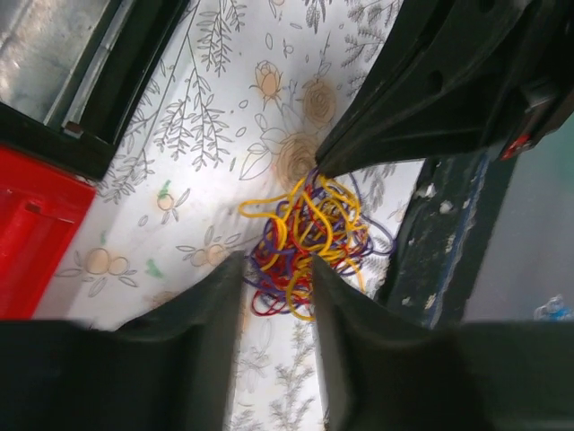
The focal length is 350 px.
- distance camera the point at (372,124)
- approx. 15.6 cm
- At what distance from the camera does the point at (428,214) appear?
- approx. 30.7 cm
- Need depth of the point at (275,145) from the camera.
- approx. 21.1 cm
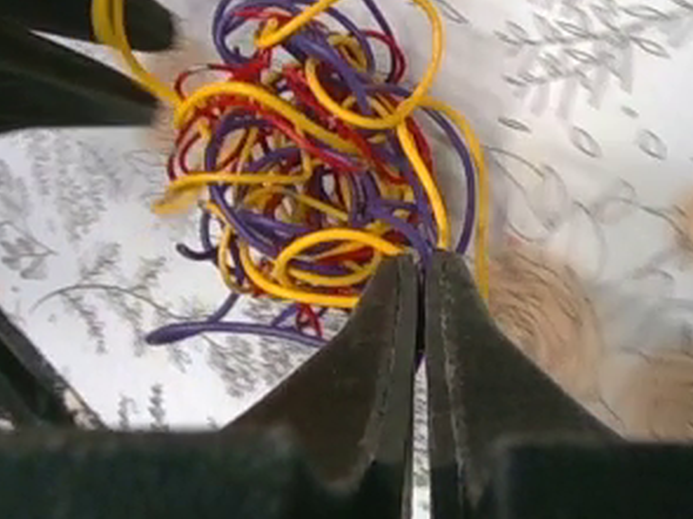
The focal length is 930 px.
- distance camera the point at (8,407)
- approx. 38.7 cm
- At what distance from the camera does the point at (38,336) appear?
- approx. 35.5 cm
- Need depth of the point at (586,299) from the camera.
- approx. 19.2 cm
